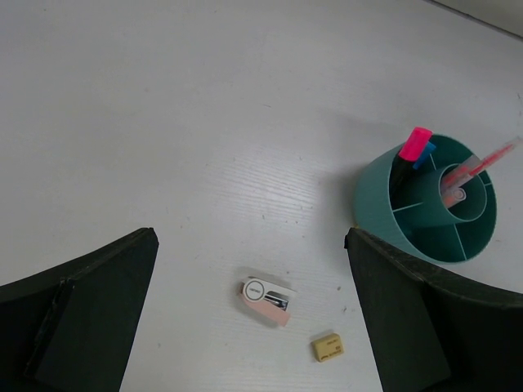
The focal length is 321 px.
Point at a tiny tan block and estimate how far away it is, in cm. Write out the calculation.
Position in the image: (327, 348)
Edge pixels: (314, 352), (341, 342)
Size in pixels = √((341 − 314)² + (352 − 342)²) = 29 px
Physical size ≈ 3.5 cm
Depth = focal length × physical size ÷ size in pixels = 321 × 3.5 ÷ 29 = 38.7 cm
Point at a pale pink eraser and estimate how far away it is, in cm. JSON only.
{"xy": [266, 299], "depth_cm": 35.3}
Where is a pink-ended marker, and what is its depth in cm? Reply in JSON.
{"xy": [415, 145], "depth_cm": 32.7}
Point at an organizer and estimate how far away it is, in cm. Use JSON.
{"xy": [376, 204], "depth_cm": 34.7}
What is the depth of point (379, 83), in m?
0.475
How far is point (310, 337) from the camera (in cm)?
37.8
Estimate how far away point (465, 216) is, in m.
0.338
